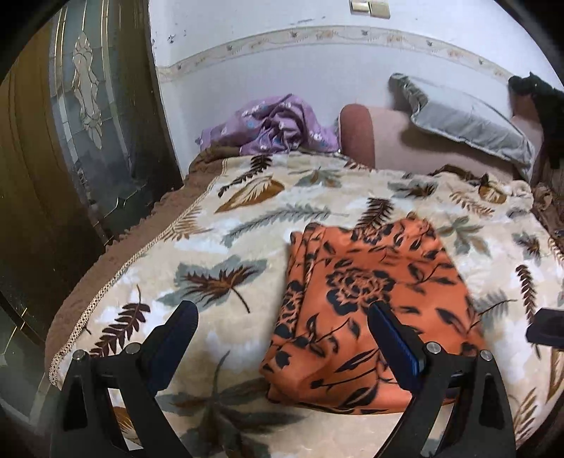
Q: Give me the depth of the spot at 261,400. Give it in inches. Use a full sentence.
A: The range from the camera to the spot at 261,400 is 6.4 inches.
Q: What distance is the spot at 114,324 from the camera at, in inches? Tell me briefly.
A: The spot at 114,324 is at a depth of 9.0 inches.
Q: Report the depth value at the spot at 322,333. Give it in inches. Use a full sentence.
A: From the lens, the spot at 322,333 is about 6.5 inches away.
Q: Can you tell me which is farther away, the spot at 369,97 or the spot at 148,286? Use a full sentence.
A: Of the pair the spot at 369,97 and the spot at 148,286, the one farther out is the spot at 369,97.
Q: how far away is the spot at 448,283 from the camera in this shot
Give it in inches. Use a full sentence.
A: From the lens, the spot at 448,283 is about 7.2 inches away.
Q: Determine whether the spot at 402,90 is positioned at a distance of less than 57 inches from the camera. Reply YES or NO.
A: YES
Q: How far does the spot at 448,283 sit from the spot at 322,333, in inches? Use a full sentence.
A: Going straight from the spot at 322,333 to the spot at 448,283 covers 6.2 inches.
